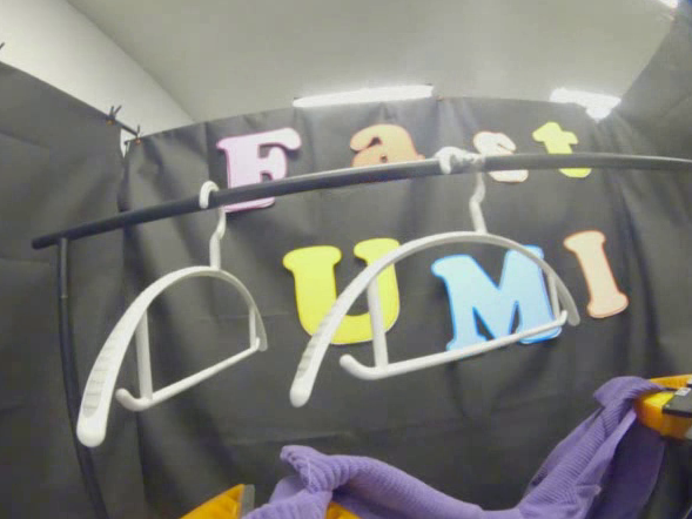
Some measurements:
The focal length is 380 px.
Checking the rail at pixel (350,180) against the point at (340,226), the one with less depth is the rail at pixel (350,180).
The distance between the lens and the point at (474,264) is 1.008 m.
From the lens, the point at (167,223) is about 1.090 m away.
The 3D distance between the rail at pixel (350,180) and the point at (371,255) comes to 0.724 m.
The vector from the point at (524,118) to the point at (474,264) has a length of 0.712 m.
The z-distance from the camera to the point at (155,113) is 2.080 m.
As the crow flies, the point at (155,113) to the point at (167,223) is 1.539 m.
